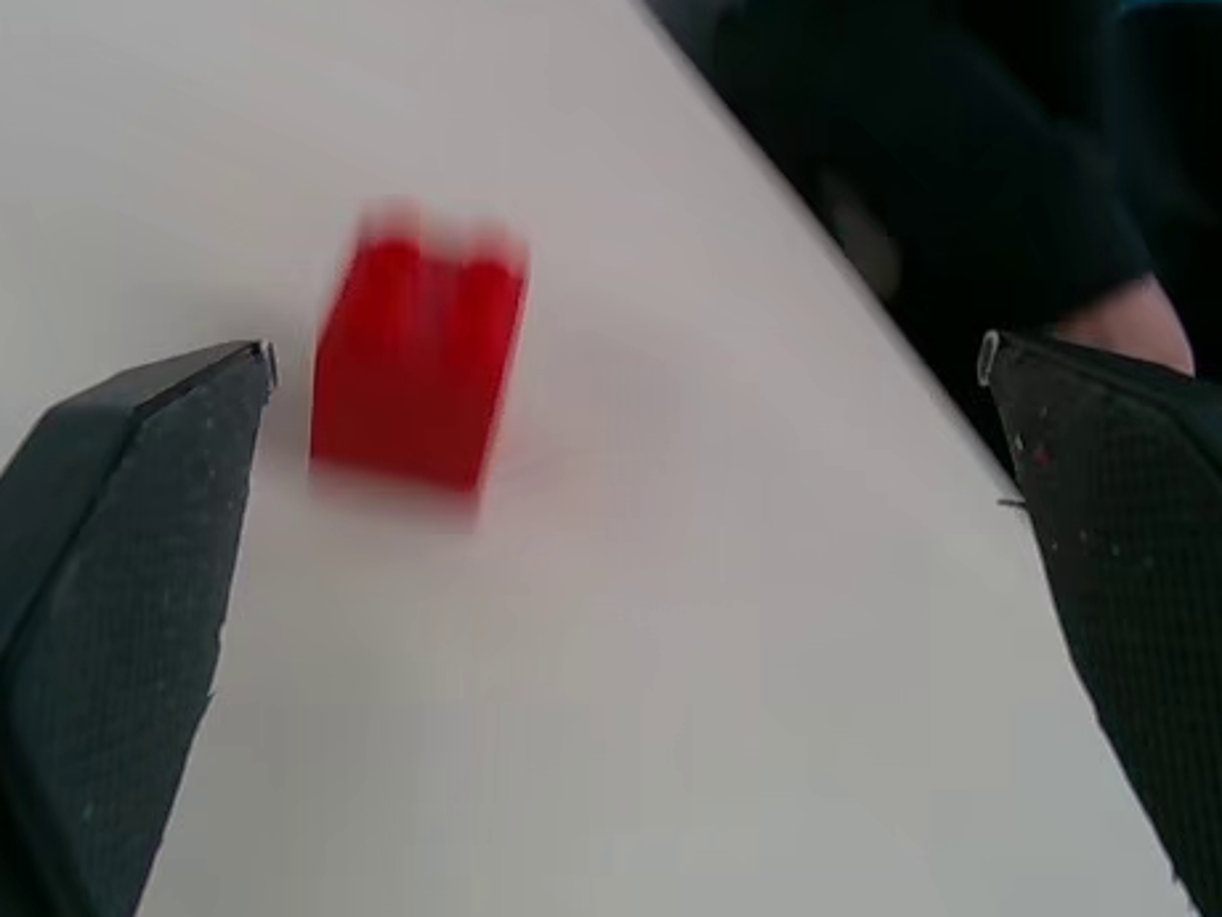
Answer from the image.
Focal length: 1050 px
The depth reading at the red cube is 0.170 m.
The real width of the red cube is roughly 0.029 m.
